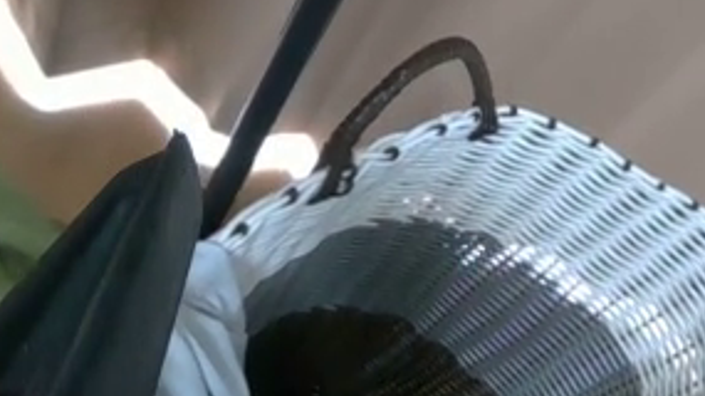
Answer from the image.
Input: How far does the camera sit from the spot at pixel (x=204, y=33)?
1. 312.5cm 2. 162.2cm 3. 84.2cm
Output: 3.
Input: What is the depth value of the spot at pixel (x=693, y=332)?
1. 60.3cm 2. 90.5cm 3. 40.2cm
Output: 1.
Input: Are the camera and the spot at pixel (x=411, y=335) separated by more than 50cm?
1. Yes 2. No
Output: 1.
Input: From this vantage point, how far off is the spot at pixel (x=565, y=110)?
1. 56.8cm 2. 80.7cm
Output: 2.
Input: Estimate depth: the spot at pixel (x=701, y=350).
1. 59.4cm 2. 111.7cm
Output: 1.
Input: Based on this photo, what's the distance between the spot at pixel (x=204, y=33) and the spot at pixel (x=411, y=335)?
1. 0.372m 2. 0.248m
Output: 1.
